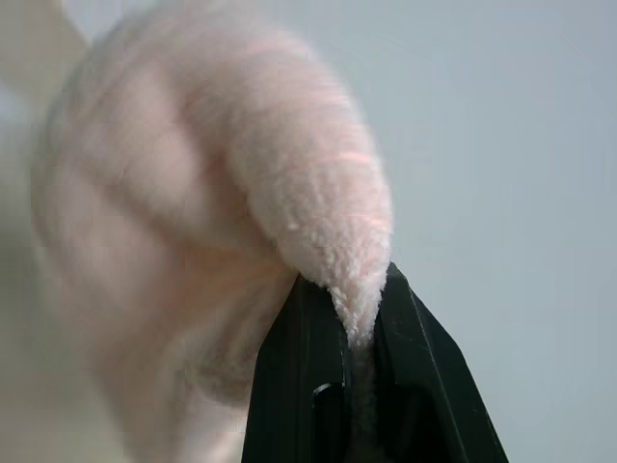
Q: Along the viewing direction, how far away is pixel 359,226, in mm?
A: 68 millimeters from the camera.
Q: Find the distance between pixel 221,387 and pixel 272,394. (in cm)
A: I'd say 3.2 centimeters.
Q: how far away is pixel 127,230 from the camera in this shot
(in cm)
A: About 10.1 centimeters from the camera.
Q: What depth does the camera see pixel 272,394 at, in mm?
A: Roughly 59 millimeters.
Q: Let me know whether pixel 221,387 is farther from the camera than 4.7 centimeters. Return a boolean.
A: true
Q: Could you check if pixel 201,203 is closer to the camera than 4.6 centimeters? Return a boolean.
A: false
